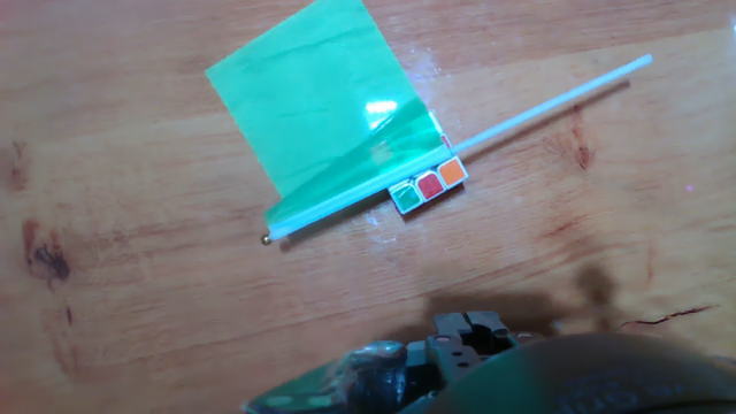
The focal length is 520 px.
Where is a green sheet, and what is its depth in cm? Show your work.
Position in the image: (315, 90)
Opposite edges: (245, 134), (401, 69)
Apparent size = √((401 − 245)² + (134 − 69)²) = 169 px
Physical size ≈ 13.3 cm
Distance from the camera = focal length × physical size ÷ apparent size = 520 × 13.3 ÷ 169 = 40.9 cm
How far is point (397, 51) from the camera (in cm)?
40.9
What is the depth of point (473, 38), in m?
0.407
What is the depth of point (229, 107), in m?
0.414
